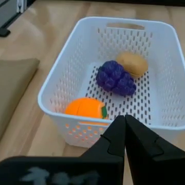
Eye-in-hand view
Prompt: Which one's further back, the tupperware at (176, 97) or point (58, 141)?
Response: point (58, 141)

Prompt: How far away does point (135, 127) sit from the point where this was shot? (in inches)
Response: about 3.2 inches

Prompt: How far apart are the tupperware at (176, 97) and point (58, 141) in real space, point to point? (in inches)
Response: about 6.2 inches

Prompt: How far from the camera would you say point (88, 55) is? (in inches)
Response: about 11.5 inches

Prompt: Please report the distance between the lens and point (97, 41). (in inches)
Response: about 11.4 inches

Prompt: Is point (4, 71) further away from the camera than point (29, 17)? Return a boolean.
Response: false

